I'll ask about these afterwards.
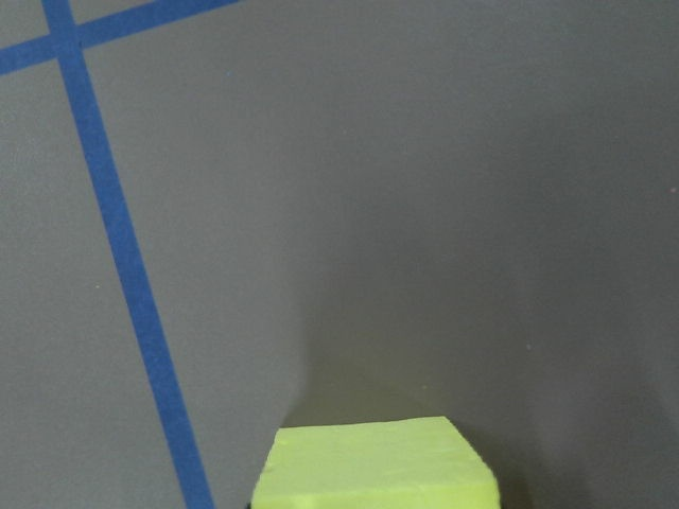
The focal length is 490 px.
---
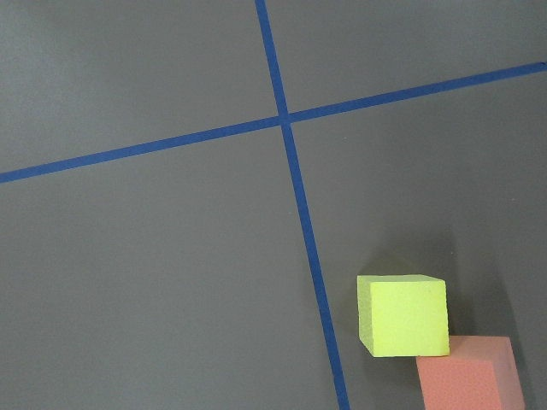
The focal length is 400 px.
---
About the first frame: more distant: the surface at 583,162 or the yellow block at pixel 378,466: the surface at 583,162
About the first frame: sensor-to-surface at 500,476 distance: 182 millimeters
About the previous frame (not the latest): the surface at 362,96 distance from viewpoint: 188 millimeters
